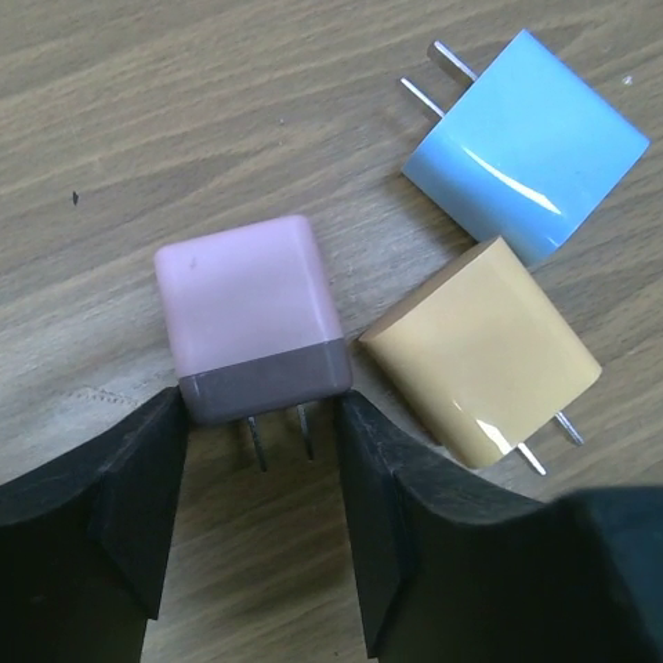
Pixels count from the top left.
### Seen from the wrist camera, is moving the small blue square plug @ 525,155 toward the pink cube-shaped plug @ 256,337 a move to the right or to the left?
left

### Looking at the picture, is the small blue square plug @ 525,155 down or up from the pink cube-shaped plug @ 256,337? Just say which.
up

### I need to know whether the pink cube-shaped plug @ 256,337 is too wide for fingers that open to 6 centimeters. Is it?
nope

